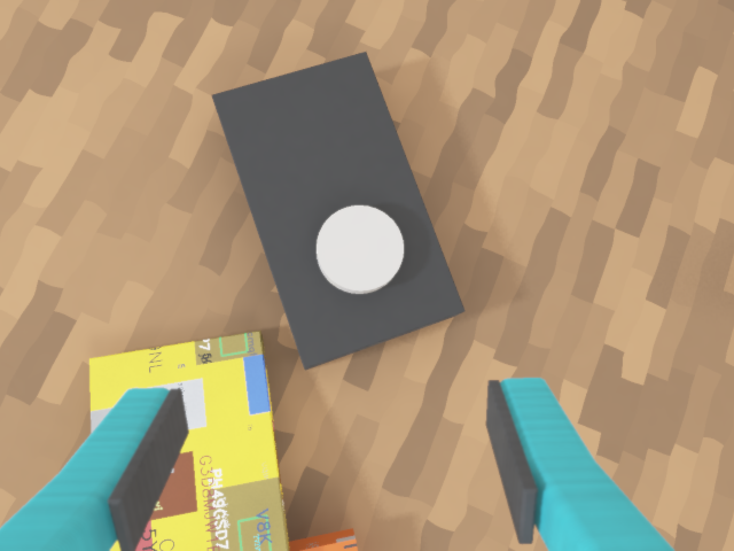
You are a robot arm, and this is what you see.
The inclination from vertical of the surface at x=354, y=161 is 90°.
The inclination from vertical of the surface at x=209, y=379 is 79°.
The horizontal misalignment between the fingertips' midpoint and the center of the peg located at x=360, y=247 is 6 cm.
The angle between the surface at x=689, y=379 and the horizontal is 0°.
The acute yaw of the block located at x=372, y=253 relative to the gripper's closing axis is 72°.
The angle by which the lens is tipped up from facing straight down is 11°.
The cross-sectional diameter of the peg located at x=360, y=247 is 3 cm.
